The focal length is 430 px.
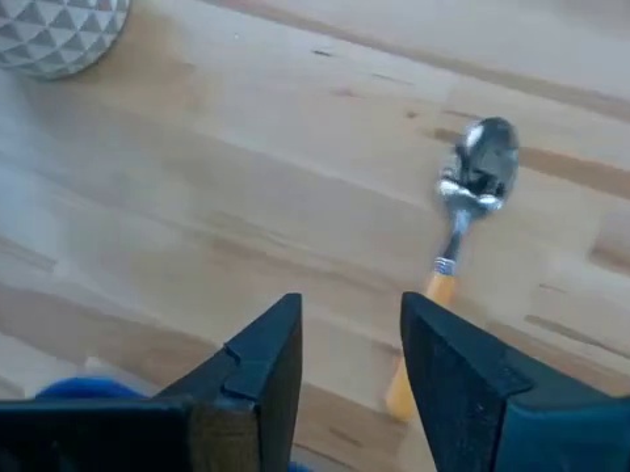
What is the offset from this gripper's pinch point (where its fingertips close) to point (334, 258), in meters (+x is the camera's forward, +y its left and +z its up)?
(0.174, -0.002, 0.004)

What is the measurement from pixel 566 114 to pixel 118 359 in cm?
34.3

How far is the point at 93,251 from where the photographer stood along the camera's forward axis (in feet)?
1.024

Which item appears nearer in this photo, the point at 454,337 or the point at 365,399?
the point at 454,337

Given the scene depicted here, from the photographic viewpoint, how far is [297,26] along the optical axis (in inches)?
11.38

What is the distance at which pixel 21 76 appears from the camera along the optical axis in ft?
1.063

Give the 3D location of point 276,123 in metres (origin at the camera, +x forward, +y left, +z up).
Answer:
(0.291, 0.026, 0.077)

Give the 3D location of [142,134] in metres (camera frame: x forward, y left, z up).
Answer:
(0.307, 0.125, 0.073)

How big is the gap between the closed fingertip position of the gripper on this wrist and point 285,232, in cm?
18.4

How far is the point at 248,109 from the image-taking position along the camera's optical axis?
0.965ft

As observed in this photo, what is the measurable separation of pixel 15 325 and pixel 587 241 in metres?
0.406

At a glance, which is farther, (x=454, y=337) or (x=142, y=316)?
(x=142, y=316)

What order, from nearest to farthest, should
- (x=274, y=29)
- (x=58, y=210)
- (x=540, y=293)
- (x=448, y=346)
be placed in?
(x=448, y=346), (x=540, y=293), (x=274, y=29), (x=58, y=210)

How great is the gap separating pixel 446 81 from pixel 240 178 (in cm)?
15.0

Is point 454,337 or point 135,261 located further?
point 135,261

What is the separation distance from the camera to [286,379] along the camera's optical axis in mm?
77

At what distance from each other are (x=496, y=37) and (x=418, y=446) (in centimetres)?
26.6

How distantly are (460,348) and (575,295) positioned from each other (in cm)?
22.9

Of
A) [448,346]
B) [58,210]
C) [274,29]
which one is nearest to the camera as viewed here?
[448,346]

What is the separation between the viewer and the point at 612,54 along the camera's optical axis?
0.842 ft

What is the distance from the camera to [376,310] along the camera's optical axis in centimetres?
27.8

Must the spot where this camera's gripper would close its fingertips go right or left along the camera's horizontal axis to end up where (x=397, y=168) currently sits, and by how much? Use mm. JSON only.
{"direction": "right", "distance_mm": 43}

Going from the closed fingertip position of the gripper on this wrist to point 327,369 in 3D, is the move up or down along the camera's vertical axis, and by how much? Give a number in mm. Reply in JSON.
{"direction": "down", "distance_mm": 70}

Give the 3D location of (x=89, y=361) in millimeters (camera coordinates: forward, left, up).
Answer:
(311, 166, -92)

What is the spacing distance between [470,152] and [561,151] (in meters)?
0.059

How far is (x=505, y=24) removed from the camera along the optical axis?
267mm

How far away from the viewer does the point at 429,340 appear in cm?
8.5
